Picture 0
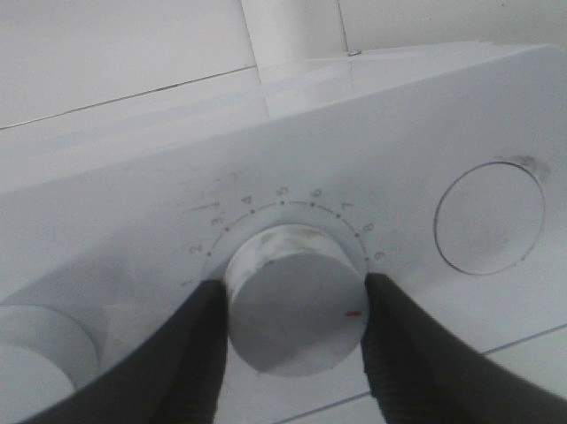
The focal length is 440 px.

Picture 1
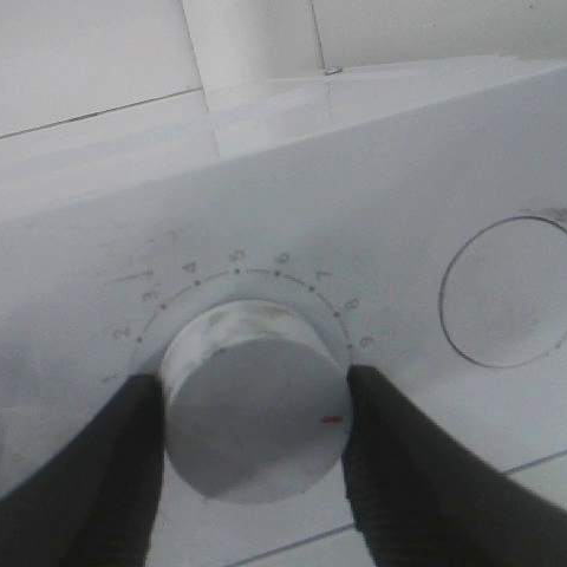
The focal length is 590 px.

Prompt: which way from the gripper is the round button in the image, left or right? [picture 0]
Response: Right

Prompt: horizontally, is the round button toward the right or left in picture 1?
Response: Right

